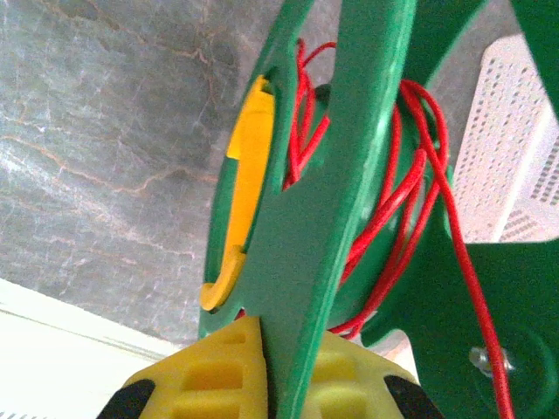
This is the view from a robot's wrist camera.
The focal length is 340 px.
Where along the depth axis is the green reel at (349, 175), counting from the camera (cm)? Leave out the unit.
5.2
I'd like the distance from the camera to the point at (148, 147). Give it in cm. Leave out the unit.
27.4
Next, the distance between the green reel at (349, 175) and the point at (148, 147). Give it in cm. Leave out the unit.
25.3
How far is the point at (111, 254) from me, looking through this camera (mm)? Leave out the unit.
309
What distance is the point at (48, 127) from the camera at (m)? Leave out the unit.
0.238
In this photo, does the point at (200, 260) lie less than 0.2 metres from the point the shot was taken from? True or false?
false
